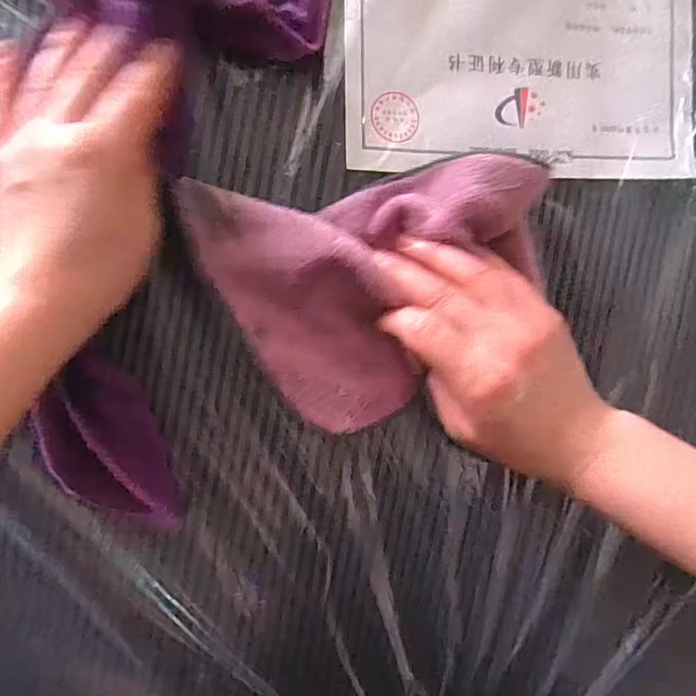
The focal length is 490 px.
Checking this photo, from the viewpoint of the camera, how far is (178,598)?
0.273m

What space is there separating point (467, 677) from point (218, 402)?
235mm

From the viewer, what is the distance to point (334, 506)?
0.283 meters

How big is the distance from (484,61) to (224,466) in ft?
0.908

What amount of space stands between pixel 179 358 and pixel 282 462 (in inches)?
3.25

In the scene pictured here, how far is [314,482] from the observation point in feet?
0.922

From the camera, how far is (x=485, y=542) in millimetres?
298

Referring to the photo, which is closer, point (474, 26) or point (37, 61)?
point (37, 61)

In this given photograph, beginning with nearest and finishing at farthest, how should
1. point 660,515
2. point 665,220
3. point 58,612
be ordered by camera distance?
point 660,515 < point 58,612 < point 665,220

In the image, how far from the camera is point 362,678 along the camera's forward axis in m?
0.294

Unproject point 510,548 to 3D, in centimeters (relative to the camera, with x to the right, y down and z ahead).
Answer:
(10.1, 12.5, 30.2)

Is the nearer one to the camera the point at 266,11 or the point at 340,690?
the point at 266,11

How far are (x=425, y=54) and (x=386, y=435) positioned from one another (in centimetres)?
22.0

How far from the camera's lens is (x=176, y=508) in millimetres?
271

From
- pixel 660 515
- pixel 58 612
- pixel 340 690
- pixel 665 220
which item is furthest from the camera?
pixel 665 220

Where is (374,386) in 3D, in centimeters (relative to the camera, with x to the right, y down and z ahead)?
(1.5, 2.2, 27.4)

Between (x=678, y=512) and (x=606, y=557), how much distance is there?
0.336ft

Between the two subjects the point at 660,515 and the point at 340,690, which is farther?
the point at 340,690

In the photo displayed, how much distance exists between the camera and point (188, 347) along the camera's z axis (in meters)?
0.270

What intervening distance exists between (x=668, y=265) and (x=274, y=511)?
459 millimetres

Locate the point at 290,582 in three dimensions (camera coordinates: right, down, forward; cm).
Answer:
(-3.4, 13.6, 28.2)

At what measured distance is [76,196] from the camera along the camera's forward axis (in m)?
0.205

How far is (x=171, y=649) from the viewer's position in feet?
0.896
